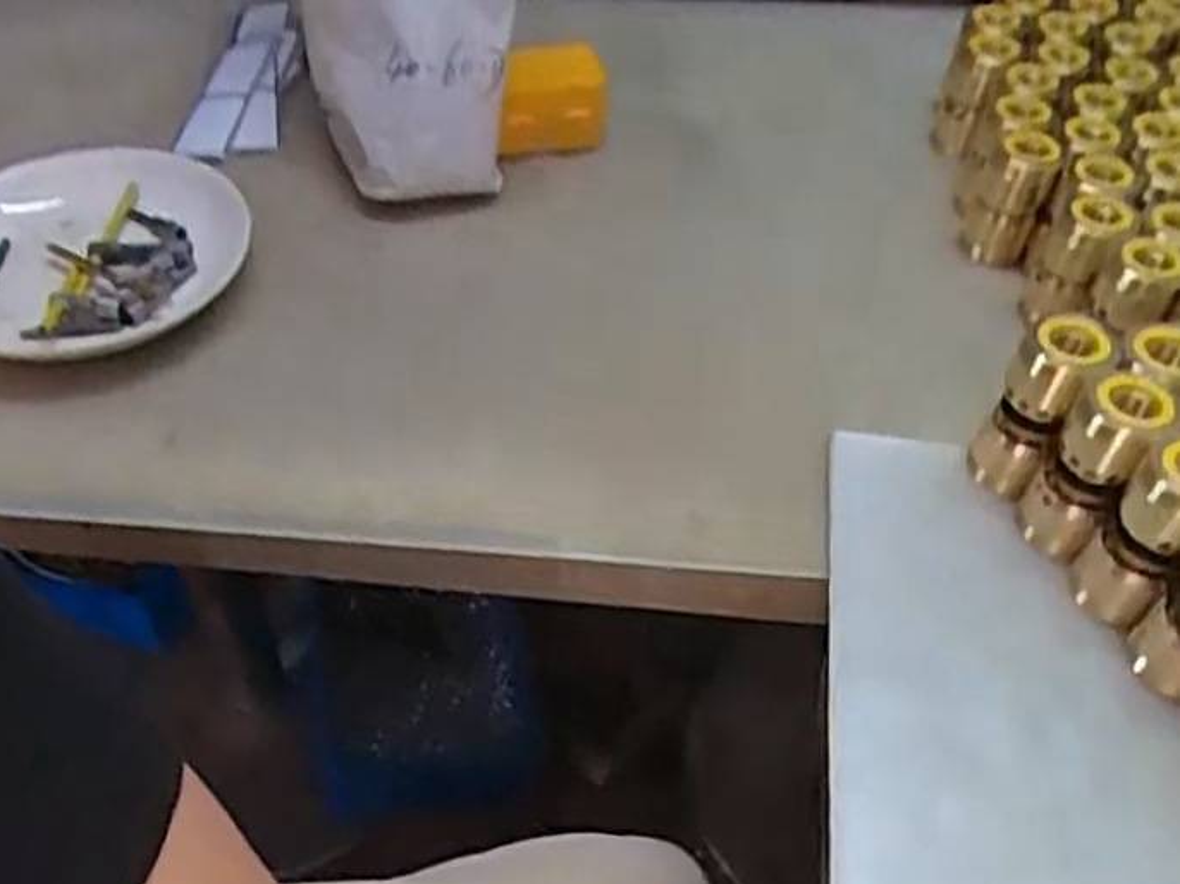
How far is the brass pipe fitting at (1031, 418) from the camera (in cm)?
54.3
